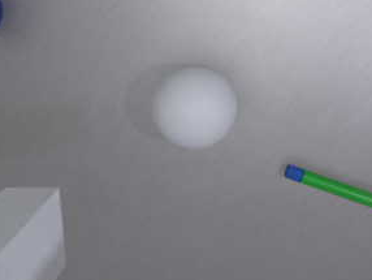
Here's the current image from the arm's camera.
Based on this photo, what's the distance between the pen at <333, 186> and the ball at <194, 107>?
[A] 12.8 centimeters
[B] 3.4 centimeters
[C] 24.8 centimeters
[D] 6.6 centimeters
A
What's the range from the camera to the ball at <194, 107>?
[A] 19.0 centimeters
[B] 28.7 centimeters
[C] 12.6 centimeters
B
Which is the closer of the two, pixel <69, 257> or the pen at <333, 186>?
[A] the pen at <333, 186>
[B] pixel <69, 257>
A
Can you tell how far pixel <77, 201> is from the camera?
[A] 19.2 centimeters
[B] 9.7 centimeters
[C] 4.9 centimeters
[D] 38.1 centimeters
D
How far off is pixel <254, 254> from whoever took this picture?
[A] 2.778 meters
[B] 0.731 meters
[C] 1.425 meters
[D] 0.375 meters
D
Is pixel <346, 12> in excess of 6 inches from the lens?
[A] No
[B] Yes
B
